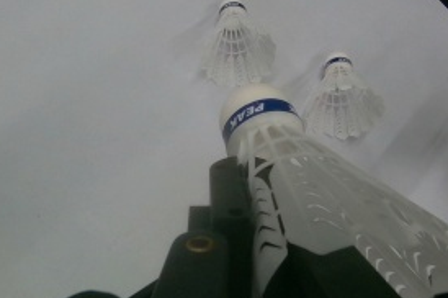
i wonder if the white shuttlecock at x=239, y=49 is wider than 0.03 metres
Yes or no?
Yes

